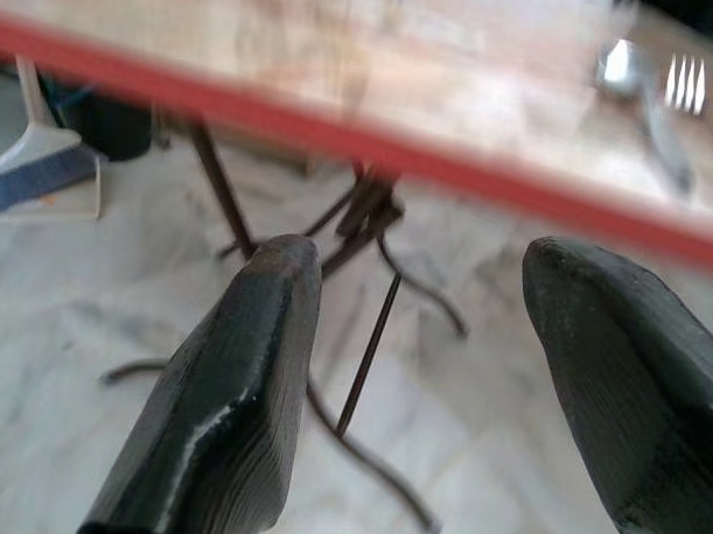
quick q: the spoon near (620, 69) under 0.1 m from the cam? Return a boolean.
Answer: False
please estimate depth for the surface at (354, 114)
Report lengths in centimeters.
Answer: Roughly 18.8 cm from the viewpoint.
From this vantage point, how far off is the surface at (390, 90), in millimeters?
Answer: Depth: 198 mm.
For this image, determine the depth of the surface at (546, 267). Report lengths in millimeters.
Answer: I'd say 90 mm.
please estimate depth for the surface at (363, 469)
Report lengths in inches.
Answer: Depth: 33.1 in.
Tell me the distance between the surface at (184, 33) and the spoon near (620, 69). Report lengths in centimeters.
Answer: Just about 25.7 cm.
